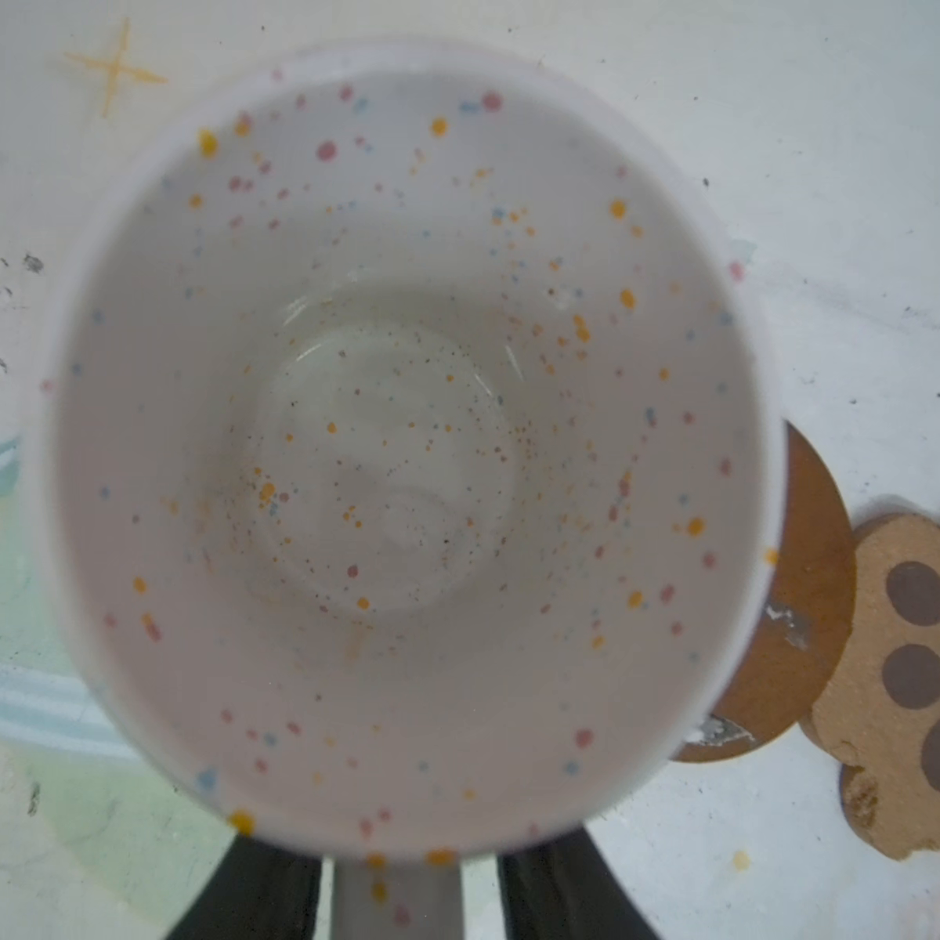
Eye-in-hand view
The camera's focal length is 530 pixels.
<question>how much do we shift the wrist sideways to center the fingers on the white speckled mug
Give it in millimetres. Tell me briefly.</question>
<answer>1 mm to the left, roughly.</answer>
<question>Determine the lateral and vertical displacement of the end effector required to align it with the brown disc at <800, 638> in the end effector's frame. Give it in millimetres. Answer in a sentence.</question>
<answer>It's 125 mm to the right and 36 mm down.</answer>
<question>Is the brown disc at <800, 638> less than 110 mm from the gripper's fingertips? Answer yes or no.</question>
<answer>No</answer>
